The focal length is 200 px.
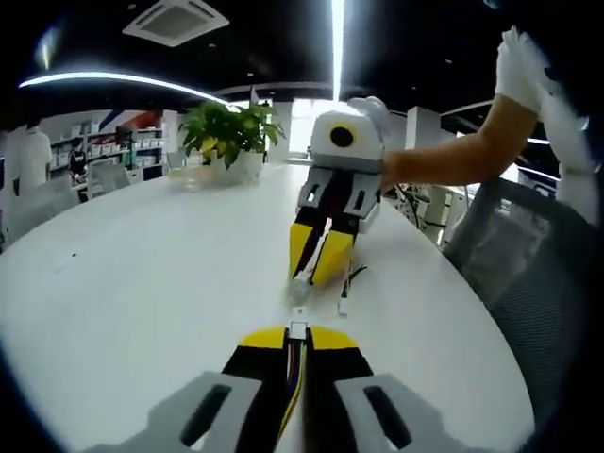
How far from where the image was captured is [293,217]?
39.0 centimetres

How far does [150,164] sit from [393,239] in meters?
5.70

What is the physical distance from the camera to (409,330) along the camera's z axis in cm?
14.0

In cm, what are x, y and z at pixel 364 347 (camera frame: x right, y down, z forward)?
(4.8, 8.6, 12.8)

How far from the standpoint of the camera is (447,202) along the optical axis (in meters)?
3.01

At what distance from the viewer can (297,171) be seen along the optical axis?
1.20m

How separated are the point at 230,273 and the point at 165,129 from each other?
6.13 m

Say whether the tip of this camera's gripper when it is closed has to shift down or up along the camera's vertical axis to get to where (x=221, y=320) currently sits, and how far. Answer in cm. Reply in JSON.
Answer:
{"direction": "down", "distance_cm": 2.0}

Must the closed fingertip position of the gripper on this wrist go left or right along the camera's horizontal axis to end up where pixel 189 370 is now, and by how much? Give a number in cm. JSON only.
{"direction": "left", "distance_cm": 7.2}

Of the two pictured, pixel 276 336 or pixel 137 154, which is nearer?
pixel 276 336

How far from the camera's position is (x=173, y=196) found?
0.52 m

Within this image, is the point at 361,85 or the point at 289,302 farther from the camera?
the point at 361,85

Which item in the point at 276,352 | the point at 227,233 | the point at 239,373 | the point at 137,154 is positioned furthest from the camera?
the point at 137,154

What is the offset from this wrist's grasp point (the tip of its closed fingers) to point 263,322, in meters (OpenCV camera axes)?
(-0.027, 0.021, 0.024)

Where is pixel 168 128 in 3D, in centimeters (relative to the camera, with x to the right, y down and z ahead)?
(-375.1, -299.2, 415.4)

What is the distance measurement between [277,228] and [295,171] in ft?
3.09

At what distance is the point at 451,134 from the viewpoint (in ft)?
11.87

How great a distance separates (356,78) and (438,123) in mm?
2326

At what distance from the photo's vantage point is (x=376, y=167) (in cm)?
18.7

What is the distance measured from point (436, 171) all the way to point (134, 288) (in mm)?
454

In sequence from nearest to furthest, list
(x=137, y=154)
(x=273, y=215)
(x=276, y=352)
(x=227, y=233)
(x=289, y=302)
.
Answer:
1. (x=276, y=352)
2. (x=289, y=302)
3. (x=227, y=233)
4. (x=273, y=215)
5. (x=137, y=154)

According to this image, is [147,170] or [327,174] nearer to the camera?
[327,174]

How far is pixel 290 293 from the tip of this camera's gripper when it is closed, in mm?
61

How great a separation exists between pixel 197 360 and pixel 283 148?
526.2 centimetres

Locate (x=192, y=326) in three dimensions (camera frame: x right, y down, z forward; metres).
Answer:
(-0.088, 0.074, 0.131)

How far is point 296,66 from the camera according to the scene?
304.8 centimetres

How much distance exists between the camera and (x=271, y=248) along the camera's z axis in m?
0.27
